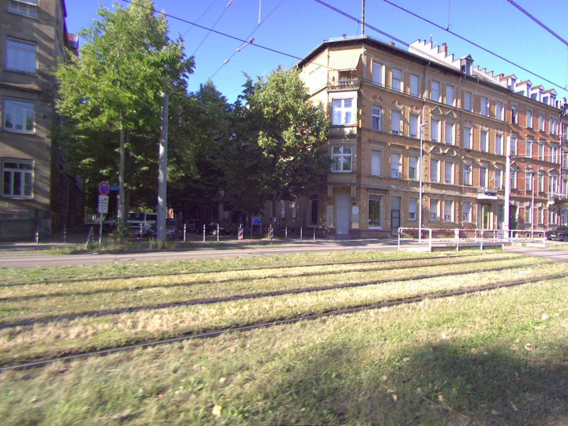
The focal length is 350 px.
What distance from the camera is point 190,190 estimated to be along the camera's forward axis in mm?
43445

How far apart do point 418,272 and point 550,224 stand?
152 ft

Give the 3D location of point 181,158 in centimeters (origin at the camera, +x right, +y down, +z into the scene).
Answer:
(-651, -335, 2288)

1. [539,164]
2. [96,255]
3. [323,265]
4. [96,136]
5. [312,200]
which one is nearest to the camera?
[323,265]

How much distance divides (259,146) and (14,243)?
13.9m

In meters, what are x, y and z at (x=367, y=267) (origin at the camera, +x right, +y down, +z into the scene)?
(2.36, 1.46, 9.68)

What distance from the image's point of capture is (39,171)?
26177mm

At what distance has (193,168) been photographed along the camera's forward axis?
23.5 metres

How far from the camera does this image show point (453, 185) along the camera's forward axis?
112 feet

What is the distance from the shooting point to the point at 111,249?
16.1 meters

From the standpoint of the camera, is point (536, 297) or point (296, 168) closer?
point (536, 297)

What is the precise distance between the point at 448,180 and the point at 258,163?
20.7 meters

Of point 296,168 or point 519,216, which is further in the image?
point 519,216

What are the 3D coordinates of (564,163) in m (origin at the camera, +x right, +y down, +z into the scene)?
(37.91, -6.40, 44.82)

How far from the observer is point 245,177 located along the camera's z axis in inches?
1061

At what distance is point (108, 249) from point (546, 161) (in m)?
49.5

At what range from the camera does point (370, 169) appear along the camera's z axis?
29.5m

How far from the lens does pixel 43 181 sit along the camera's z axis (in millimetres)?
26226

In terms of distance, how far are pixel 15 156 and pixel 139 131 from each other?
9423 mm

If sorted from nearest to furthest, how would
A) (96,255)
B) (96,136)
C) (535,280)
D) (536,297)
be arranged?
(536,297) < (535,280) < (96,255) < (96,136)

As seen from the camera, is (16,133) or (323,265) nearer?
(323,265)

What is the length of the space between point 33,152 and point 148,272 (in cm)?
2331

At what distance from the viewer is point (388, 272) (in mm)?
8596
